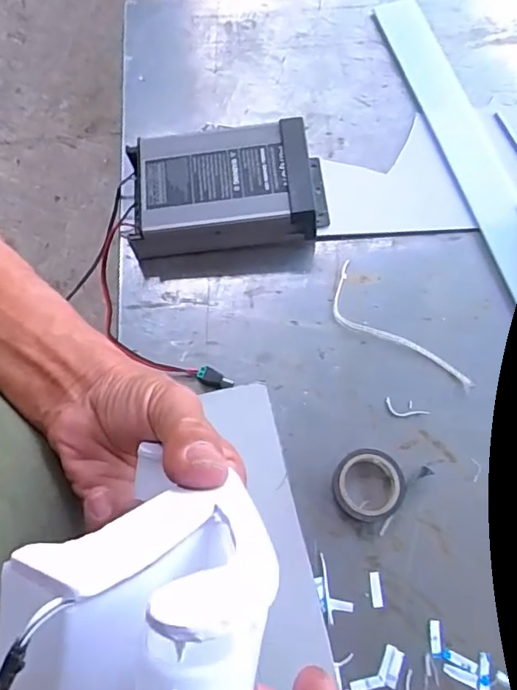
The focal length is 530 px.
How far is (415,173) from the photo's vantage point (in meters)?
0.55

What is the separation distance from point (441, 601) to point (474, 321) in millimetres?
239

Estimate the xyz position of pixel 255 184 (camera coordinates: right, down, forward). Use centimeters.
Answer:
(-0.3, -14.9, 49.7)

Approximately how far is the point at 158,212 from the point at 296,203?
5.00 inches

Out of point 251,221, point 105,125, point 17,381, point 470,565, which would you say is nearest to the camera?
point 17,381

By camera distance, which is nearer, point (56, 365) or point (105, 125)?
point (56, 365)

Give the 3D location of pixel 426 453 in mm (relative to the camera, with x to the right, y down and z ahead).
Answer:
(143, 93, 456)

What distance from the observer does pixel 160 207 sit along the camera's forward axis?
49.7 centimetres

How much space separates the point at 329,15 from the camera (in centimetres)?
63.7

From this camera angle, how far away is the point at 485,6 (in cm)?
63.3

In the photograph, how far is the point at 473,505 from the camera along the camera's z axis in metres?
0.44

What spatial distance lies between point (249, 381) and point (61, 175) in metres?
1.31

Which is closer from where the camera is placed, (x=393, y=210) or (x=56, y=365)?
(x=56, y=365)

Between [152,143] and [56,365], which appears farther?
[152,143]

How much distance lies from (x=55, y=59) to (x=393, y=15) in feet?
4.55

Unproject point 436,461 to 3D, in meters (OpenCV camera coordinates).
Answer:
(0.151, 0.099, 0.454)

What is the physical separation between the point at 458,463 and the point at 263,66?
0.48m

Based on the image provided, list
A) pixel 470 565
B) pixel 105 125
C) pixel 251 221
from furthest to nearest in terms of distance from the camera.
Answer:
pixel 105 125 → pixel 251 221 → pixel 470 565

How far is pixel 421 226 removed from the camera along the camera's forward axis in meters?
0.53

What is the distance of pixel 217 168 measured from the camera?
506mm

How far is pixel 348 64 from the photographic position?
606 mm

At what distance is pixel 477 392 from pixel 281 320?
18.6 cm

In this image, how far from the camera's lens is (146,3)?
25.70 inches
